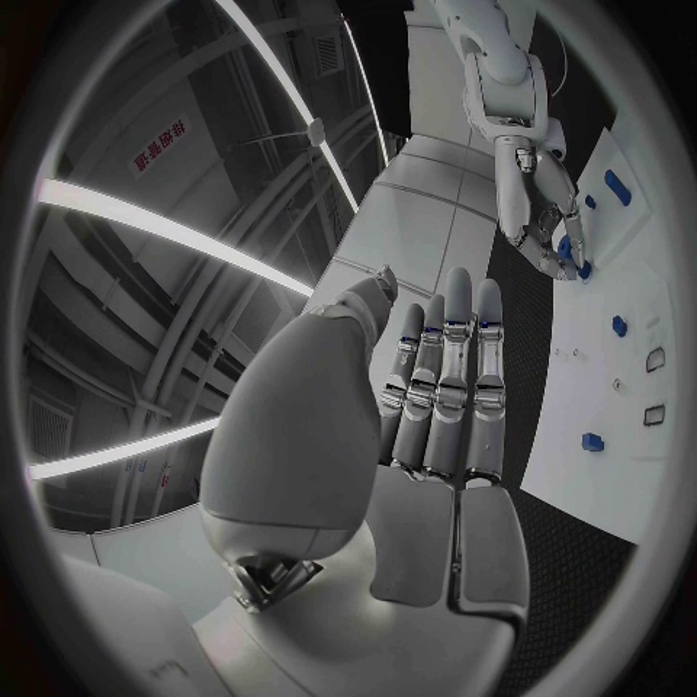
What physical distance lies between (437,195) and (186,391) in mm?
3628

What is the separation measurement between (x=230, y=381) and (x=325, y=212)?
2704mm

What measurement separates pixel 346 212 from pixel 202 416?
3.770 m

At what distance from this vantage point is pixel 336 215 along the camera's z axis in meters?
3.358

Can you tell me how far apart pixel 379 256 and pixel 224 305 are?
208.2 cm

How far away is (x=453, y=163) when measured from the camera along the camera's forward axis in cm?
200.7

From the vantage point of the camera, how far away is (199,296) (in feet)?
6.002

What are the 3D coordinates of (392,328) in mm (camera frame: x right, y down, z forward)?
(268, -106, 1265)

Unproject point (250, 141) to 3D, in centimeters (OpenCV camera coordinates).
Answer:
(-122.6, -202.7, 173.6)

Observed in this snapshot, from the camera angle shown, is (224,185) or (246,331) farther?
(246,331)

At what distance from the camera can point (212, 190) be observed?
1759 mm

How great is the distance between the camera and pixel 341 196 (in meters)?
3.268

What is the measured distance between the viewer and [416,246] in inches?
61.41

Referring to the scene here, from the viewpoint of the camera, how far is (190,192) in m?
1.530

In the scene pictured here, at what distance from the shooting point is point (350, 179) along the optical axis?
3.184 m

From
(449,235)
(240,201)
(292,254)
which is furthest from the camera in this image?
(292,254)

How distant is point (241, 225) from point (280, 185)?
68.2 centimetres

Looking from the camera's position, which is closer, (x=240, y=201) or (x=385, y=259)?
(x=385, y=259)

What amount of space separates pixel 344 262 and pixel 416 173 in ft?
4.592

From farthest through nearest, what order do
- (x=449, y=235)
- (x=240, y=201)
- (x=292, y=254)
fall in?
(x=292, y=254)
(x=240, y=201)
(x=449, y=235)

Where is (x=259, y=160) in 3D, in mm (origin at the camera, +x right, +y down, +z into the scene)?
(-1257, -2068, 2086)

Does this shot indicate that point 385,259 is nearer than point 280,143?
Yes

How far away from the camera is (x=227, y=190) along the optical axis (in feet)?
6.313
